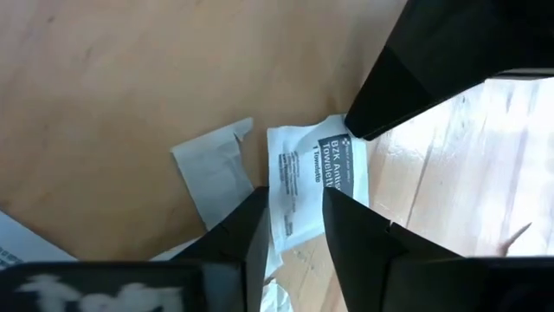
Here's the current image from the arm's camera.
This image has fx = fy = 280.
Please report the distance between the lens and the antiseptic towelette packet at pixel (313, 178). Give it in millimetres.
About 117 mm
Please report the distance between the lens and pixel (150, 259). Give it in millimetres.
About 86 mm
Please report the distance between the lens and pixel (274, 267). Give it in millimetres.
About 109 mm
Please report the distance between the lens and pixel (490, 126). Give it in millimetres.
About 200 mm
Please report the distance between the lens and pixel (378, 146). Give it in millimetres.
About 139 mm
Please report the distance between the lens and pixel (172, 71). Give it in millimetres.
About 87 mm
